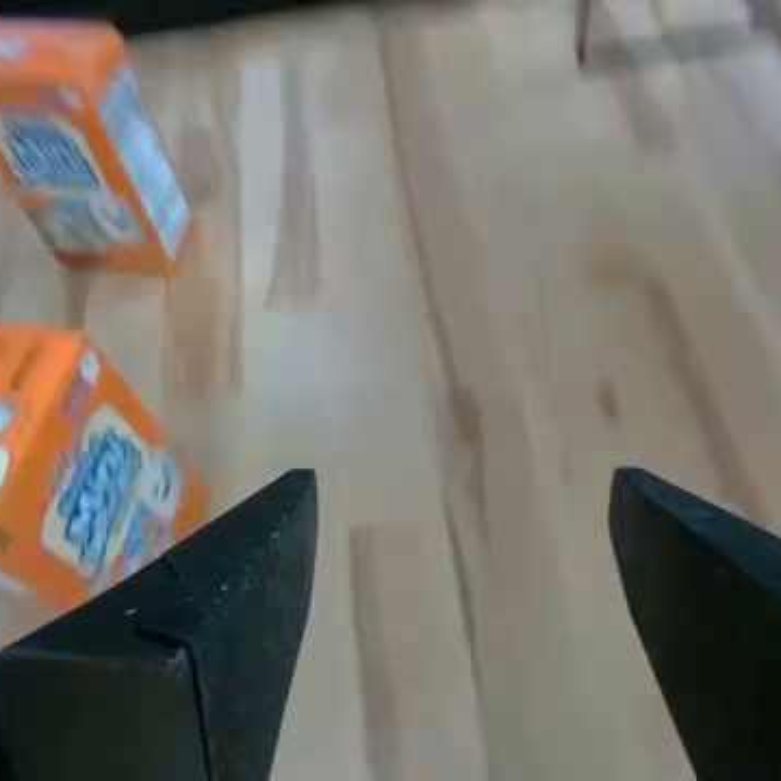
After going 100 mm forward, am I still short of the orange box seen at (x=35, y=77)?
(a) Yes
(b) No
a

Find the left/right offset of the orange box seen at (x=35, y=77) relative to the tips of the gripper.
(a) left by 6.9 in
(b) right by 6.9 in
a

